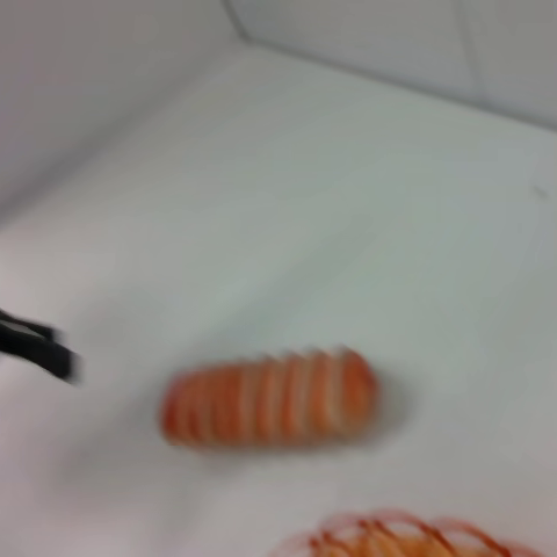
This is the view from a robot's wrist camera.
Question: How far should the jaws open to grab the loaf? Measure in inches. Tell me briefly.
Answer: 2.1 in wide.

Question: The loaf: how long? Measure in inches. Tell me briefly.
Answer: 5.3 in, roughly.

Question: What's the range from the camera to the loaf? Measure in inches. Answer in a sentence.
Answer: That's 15.8 in.

